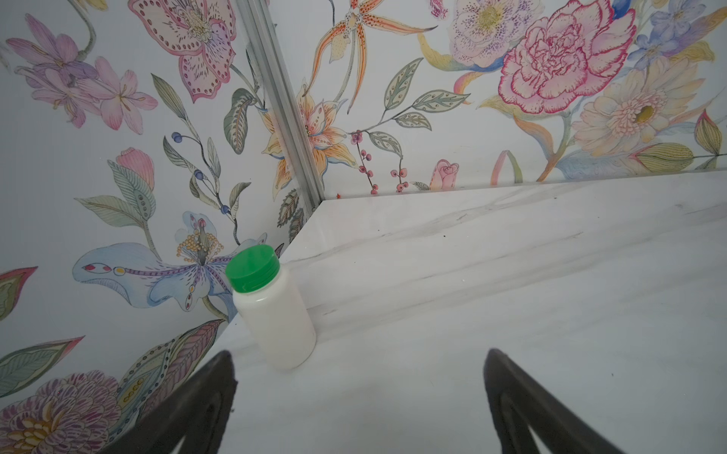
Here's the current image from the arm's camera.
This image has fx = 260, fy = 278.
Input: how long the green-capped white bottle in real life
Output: 4.4 inches
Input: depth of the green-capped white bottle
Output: 8.1 inches
